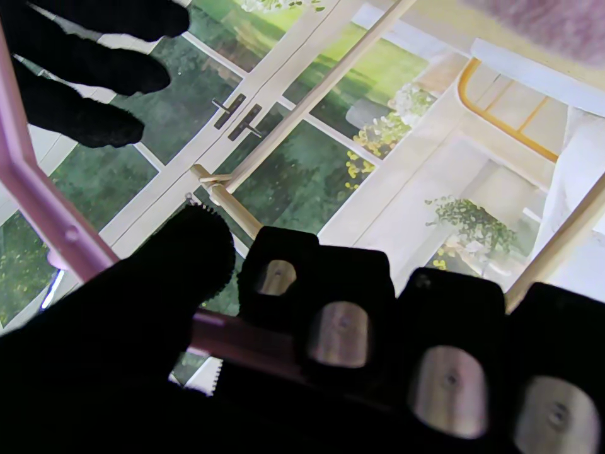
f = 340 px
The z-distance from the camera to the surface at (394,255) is 17.7 in.
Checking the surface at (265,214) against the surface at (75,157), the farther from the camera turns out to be the surface at (75,157).
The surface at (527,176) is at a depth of 16.6 in.
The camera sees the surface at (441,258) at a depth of 17.0 in.
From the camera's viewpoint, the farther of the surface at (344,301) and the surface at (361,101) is the surface at (361,101).
